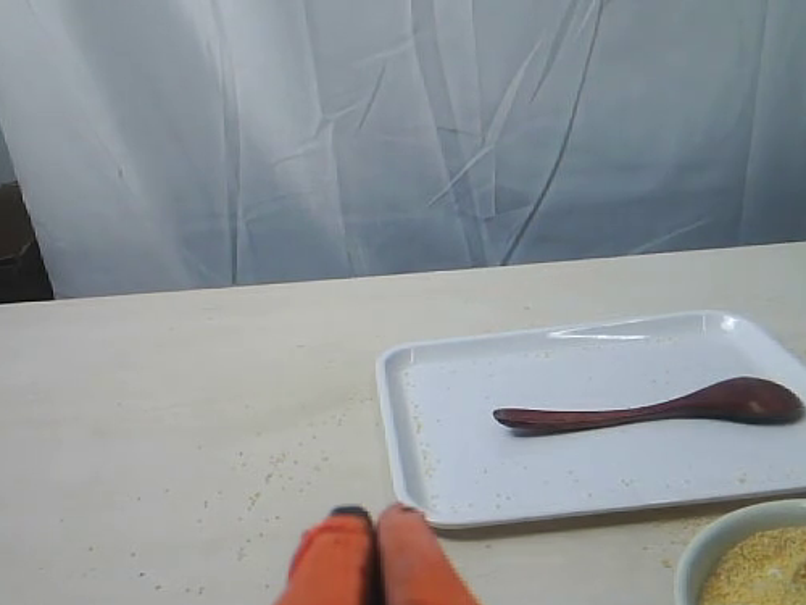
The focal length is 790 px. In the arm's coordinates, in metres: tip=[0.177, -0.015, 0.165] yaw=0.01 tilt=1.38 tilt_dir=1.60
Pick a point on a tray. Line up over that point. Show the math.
Tray: pixel (439, 470)
Where the gripper would land: below the picture
Offset right in the picture ≈ 0.025 m
Offset up in the picture ≈ 0.276 m
Picture right, in the arm's axes = (cos(yaw), sin(yaw)) = (cos(0.01), sin(0.01)) = (1.000, 0.010)
Picture up, in the arm's axes = (-sin(yaw), cos(yaw)) = (-0.010, 1.000)
Move = offset right × picture right + offset up × picture up = 0.025 × (1.000, 0.010) + 0.276 × (-0.010, 1.000) = (0.022, 0.276) m
Target = tip + move = (0.177, -0.015) + (0.022, 0.276) = (0.199, 0.261) m
Distance to move = √(0.022² + 0.276²) = 0.277 m
Lined up to begin with (within 0.02 m)? 0.277 ≥ 0.02, so no
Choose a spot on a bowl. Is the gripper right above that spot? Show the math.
Bowl: pixel (689, 600)
Where the gripper would land: below the picture
Offset right in the picture ≈ 0.115 m
Offset up in the picture ≈ 0.137 m
Picture right, in the arm's axes = (cos(yaw), sin(yaw)) = (cos(0.01), sin(0.01)) = (1.000, 0.010)
Picture up, in the arm's axes = (-sin(yaw), cos(yaw)) = (-0.010, 1.000)
Move = offset right × picture right + offset up × picture up = 0.115 × (1.000, 0.010) + 0.137 × (-0.010, 1.000) = (0.114, 0.138) m
Target = tip + move = (0.177, -0.015) + (0.114, 0.138) = (0.291, 0.123) m
Distance to move = √(0.114² + 0.138²) = 0.179 m
Lined up (within 0.02 m)? 0.179 ≥ 0.02, so no
